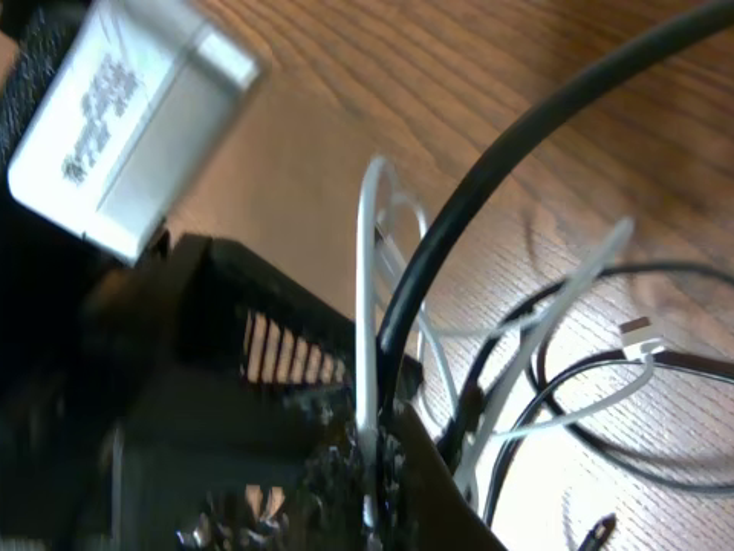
Prompt: Please compare the spot at pixel (254, 208) and the spot at pixel (407, 202) and say which is nearer to the camera.
Response: The spot at pixel (407, 202).

Prompt: Please compare the spot at pixel (546, 242) and the spot at pixel (354, 106) and say which is nearer to the camera.
Response: The spot at pixel (546, 242).

Prompt: Please compare the spot at pixel (40, 360) and the spot at pixel (509, 74) and say which is nearer to the camera.
Response: The spot at pixel (40, 360).

Prompt: Calculate the distance from the spot at pixel (254, 208) to the spot at pixel (509, 74). No need to be exact.
Response: 9 in.

Prompt: Estimate the distance that separates the spot at pixel (40, 360) and the spot at pixel (546, 242). No need to be exact.
Response: 9 in.

Prompt: does the camera sit more than 6 in from the spot at pixel (89, 323)
Response: No.

Prompt: What's the length of the vector from the spot at pixel (407, 202) to the spot at pixel (354, 106)? No need to be exact.
Response: 3 in.

